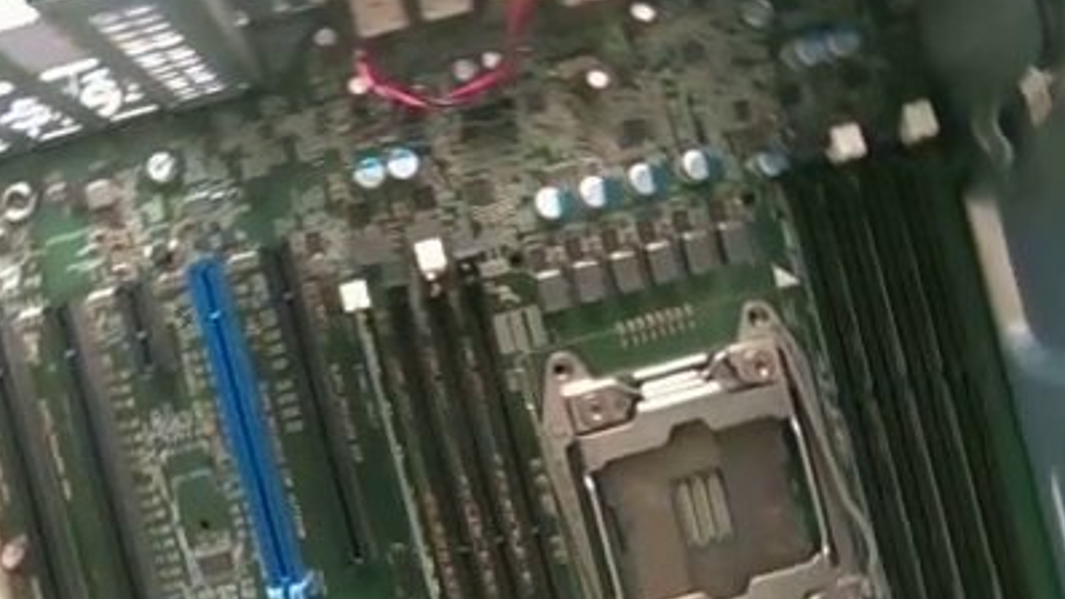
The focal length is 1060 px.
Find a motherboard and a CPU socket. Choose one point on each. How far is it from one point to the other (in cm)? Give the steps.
Motherboard: at (293, 407), depth ≈ 29.6 cm
CPU socket: at (697, 480), depth ≈ 29.4 cm
Offset across the image ≈ 11.5 cm
Depth offset = 29.6 − 29.4 = 0.2 cm
Distance = √(offset across the image² + depth offset²) = √(11.5² + 0.2²) = 11.5 cm
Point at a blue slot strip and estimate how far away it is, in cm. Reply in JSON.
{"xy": [228, 354], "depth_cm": 28.9}
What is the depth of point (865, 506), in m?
0.294
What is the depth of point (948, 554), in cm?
29.3
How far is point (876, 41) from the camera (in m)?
0.294
